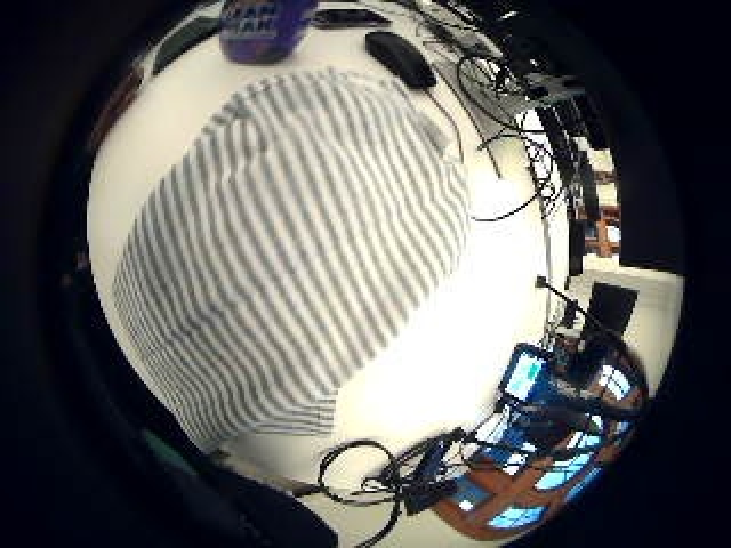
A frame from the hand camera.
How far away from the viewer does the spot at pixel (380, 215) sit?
14.4 centimetres
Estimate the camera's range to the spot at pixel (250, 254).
10.1 centimetres
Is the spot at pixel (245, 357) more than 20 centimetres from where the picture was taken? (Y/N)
N
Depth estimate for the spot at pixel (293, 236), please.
11.3 centimetres
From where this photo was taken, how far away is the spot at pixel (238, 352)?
9.7 centimetres
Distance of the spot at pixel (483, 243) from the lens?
20.1 centimetres
